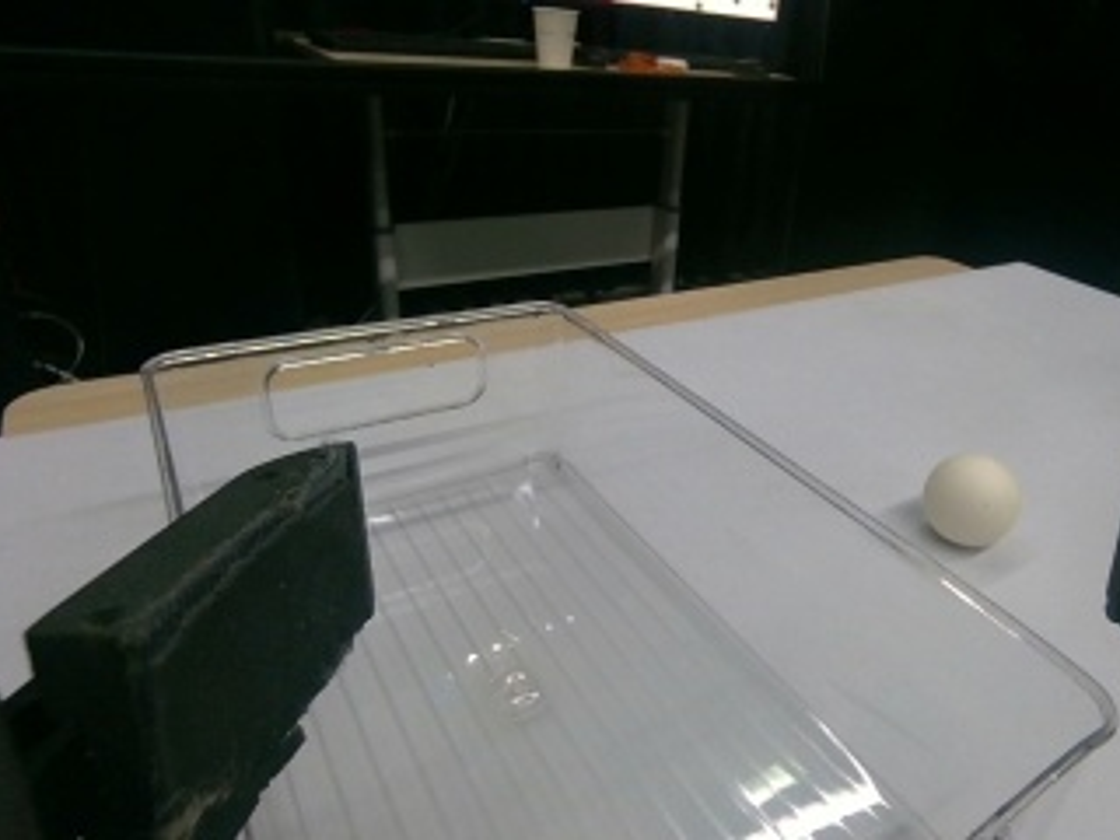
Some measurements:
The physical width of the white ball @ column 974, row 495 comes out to 3.8 cm.
